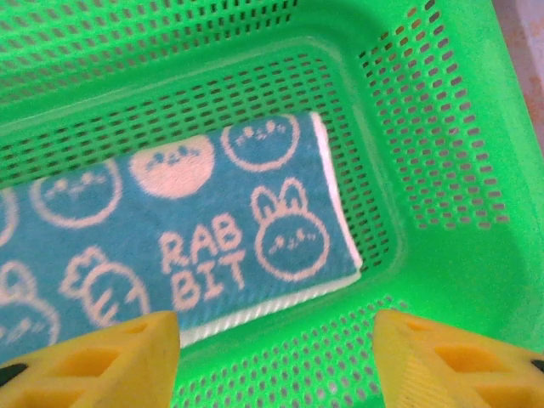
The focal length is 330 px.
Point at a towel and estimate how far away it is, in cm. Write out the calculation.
Position in the image: (218, 227)
Edge pixels: (137, 152), (189, 343)
Size in the image = sqrt((189 - 137)^2 + (343 - 152)^2) = 198 px
True size: about 12.5 cm
Distance = focal length * true size / size in the image = 330 * 12.5 / 198 = 20.8 cm
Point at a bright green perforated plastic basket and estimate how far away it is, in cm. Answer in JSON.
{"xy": [409, 80], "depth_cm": 20.0}
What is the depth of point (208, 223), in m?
0.215
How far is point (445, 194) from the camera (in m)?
0.202
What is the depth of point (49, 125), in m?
0.217
